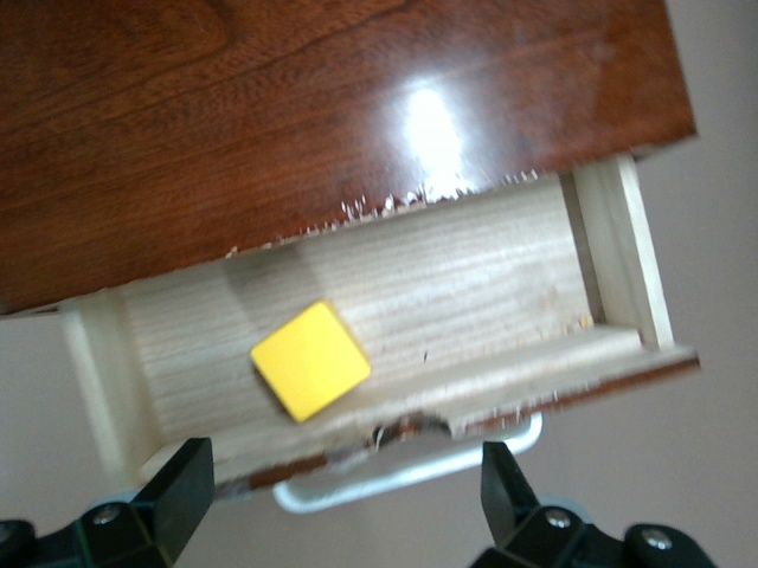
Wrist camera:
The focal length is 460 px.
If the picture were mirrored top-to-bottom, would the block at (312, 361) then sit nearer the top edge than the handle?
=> no
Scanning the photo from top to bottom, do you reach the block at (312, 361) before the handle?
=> yes
